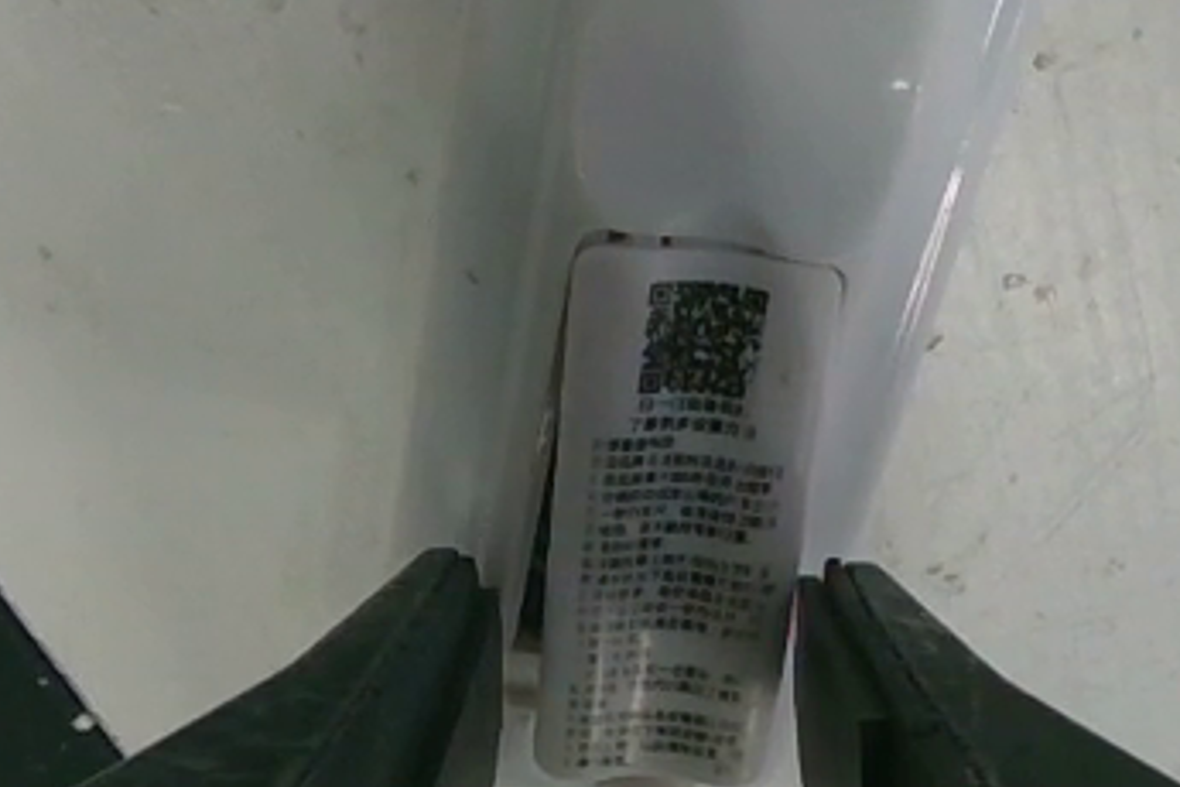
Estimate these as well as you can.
width across the white labelled battery cover at (699, 323): 2.3 cm.
depth of the white labelled battery cover at (699, 323): 13.1 cm.
